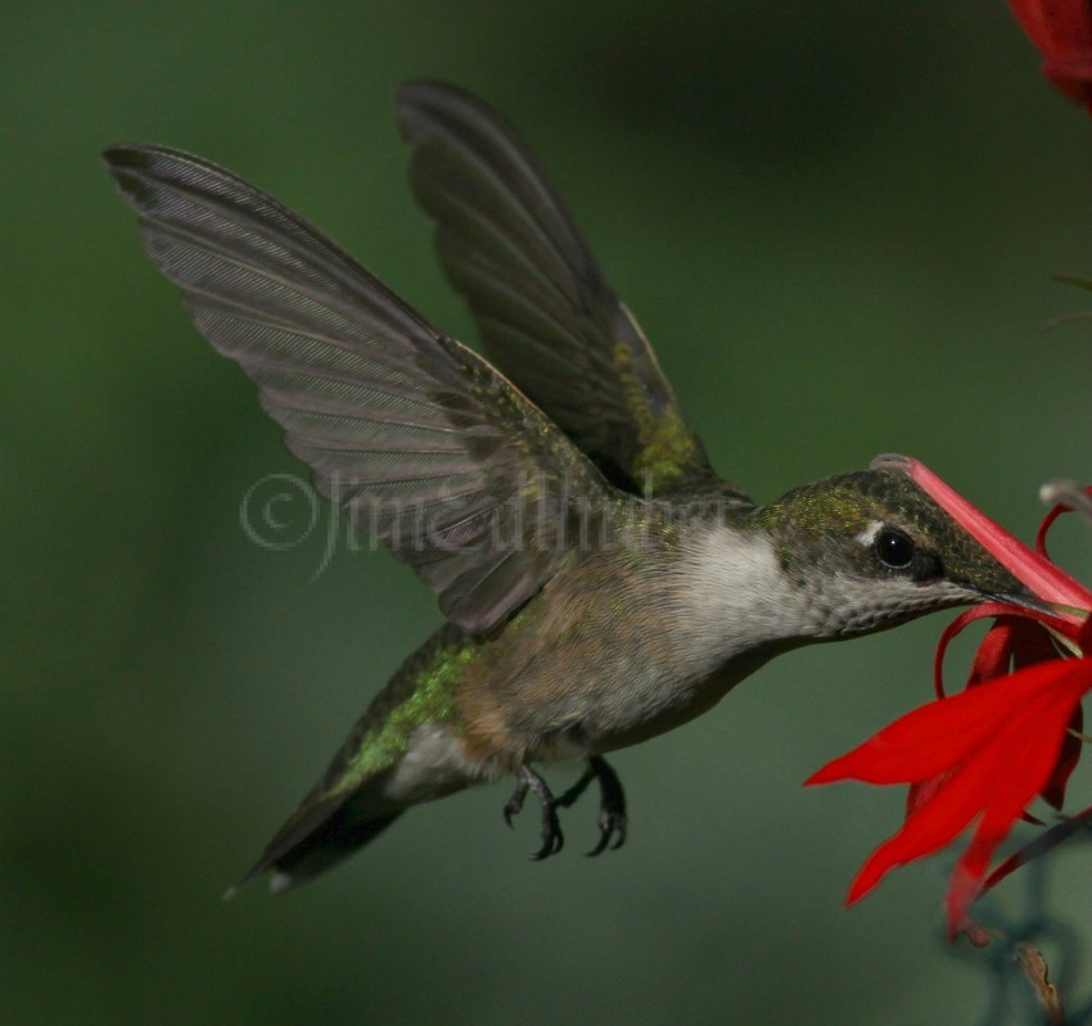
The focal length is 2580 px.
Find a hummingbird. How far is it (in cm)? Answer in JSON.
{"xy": [522, 486], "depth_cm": 17.4}
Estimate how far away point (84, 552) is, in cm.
25.1
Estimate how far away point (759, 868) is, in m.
0.24
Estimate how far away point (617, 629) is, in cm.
17.8
